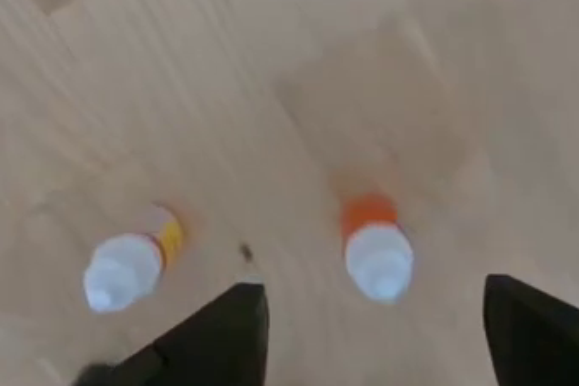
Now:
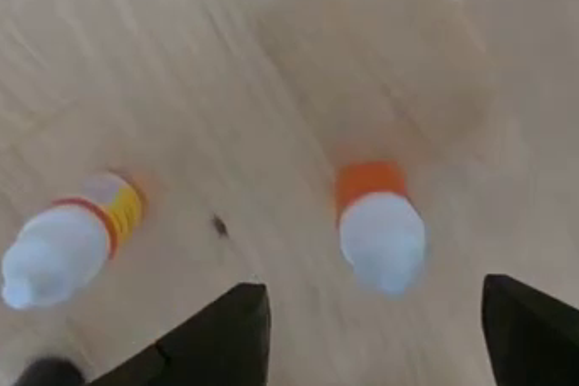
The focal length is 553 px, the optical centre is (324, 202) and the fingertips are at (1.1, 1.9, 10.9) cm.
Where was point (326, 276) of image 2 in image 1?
[334, 293]
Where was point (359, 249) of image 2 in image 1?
[361, 270]
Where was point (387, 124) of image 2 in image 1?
[383, 170]
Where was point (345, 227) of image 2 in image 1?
[350, 252]
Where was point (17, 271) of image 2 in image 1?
[98, 286]
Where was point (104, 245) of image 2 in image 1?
[157, 265]
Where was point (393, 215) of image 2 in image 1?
[388, 241]
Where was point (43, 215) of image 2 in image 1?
[110, 241]
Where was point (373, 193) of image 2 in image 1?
[372, 223]
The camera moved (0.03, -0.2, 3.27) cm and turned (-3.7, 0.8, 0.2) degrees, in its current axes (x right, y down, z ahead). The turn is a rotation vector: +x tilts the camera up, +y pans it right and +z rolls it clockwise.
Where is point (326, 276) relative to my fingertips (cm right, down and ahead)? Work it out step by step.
Same point in image 1: (334, 293)
Lens distortion: small
With the camera's turn undone = (334, 293) rotated by (3.7, -0.8, -0.2) degrees = (326, 257)
Shift in y = 257 - 276 = -19 px
Pixels from centre = 257 - 202 = 55 px
Depth = (focal length * move down - pixels from centre * move ahead) / shift = (553 * (-0.2) - 55 * 3.27) / (-19) = (-110.6 - 179.85) / (-19) = -290.45 / (-19) = 15.3 cm
Right of the camera = (x - centre x) * depth / focal length = (326 - 324) * 15.3 / 553 = 0.1 cm
Down from the camera = (y - centre y) * depth / focal length = (276 - 202) * 15.3 / 553 = 2.0 cm
Offset = (right, down, depth) - fingertips = (0.1, 2.0, 15.3) - (1.1, 1.9, 10.9) = (-1.0, 0.1, 4.4) cm
Between the fingers? no
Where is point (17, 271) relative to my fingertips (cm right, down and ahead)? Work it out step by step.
Same point in image 1: (98, 286)
Lens distortion: small
With the camera's turn undone = (98, 286) rotated by (3.7, -0.8, -0.2) degrees = (91, 251)
Shift in x = 91 - 17 = 74 px
Pixels from centre = 91 - 324 = -233 px
Depth = (focal length * move right - pixels from centre * move ahead) / shift = (553 * 0.03 - (-233) * 3.27) / 74 = (16.59 - (-761.91)) / 74 = 778.5 / 74 = 10.5 cm
Right of the camera = (x - centre x) * depth / focal length = (17 - 324) * 10.5 / 553 = -5.8 cm
Down from the camera = (y - centre y) * depth / focal length = (271 - 202) * 10.5 / 553 = 1.3 cm
Offset = (right, down, depth) - fingertips = (-5.8, 1.3, 10.5) - (1.1, 1.9, 10.9) = (-6.9, -0.6, -0.4) cm
Between the fingers? no
